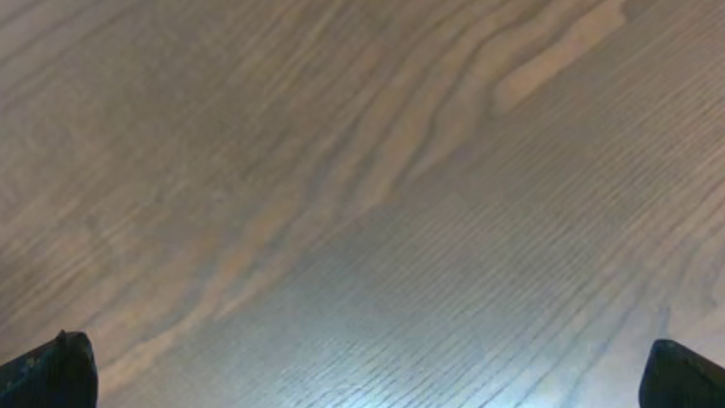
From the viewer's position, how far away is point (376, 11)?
1.135 feet

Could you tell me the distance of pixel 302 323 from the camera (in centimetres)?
36.3

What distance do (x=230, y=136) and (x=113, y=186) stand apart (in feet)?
0.276

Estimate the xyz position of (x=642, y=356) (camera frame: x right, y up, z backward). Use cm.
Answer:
(18.1, -9.8, -35.7)

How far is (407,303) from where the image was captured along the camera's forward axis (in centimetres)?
35.9

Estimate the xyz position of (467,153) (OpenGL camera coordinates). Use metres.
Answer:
(0.067, 0.032, -0.351)

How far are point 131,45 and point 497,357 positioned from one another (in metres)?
0.311

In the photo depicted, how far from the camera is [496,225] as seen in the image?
1.159 feet

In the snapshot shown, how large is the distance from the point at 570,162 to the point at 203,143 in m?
0.236

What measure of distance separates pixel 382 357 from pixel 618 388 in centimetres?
15.4

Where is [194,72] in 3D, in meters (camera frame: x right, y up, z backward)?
(-0.108, 0.085, -0.353)

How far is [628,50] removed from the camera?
34.2 cm

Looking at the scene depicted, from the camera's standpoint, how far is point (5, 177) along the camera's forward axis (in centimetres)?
36.3

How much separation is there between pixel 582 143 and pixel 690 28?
99 millimetres

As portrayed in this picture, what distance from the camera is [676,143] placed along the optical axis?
1.133 ft

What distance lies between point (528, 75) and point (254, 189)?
189 mm

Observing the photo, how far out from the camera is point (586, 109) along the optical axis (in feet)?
1.135

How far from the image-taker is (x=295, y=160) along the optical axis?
35.5 centimetres
